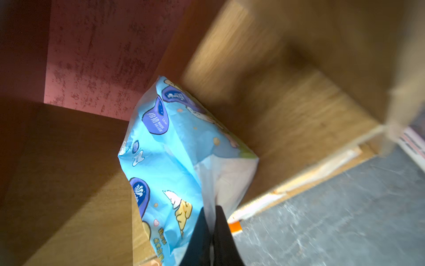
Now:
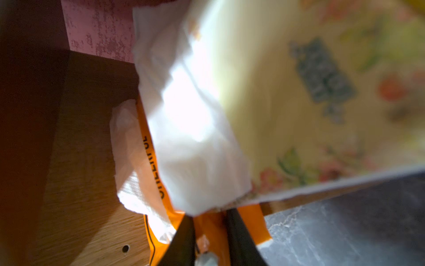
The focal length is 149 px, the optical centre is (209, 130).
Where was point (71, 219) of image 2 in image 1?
hidden
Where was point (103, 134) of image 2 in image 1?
hidden
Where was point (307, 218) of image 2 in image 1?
[255, 224]
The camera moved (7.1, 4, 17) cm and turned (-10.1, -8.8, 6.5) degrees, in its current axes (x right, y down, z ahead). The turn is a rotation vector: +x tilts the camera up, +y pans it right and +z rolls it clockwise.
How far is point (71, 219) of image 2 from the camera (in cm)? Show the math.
Same point in image 1: hidden, so can't triangulate
Depth by eye ≈ 12.9 cm
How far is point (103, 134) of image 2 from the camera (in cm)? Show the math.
Same point in image 1: hidden, so can't triangulate
Depth by eye ≈ 17.7 cm
